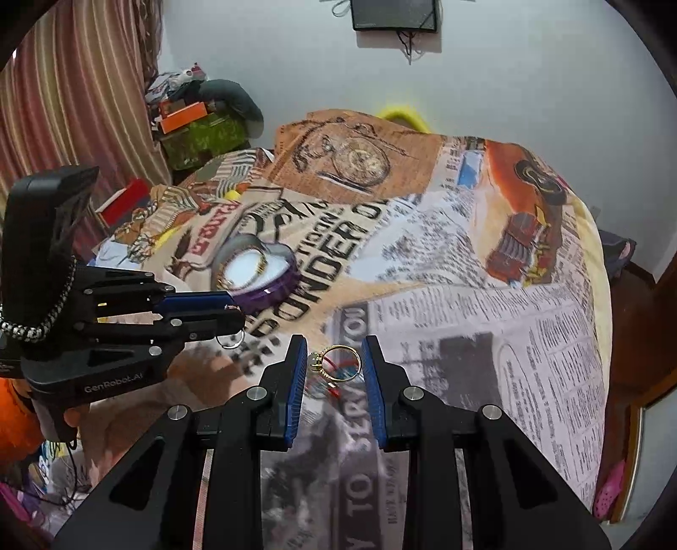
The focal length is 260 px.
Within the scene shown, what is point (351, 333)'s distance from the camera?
0.20 meters

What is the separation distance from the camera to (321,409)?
0.540 feet

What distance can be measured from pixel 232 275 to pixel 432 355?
0.729 feet

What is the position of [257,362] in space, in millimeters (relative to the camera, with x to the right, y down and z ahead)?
(-56, 64, 190)

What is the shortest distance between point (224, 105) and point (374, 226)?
1515 millimetres

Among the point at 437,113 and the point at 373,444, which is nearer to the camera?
the point at 373,444

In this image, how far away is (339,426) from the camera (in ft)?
0.50

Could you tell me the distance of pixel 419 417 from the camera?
0.07 m

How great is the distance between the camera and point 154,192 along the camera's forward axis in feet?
2.85

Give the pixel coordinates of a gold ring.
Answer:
(339, 364)

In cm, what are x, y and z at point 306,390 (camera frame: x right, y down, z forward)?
(-1.7, 8.0, 17.6)

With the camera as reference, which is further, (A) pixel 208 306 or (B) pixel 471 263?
(B) pixel 471 263

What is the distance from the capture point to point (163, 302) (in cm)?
14.9

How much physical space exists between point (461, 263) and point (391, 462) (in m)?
0.21

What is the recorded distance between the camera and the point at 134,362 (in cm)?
9.0

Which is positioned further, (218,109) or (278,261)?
(218,109)

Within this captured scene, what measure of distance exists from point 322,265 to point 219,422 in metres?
0.25

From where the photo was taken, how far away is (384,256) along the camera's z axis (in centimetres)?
29.4
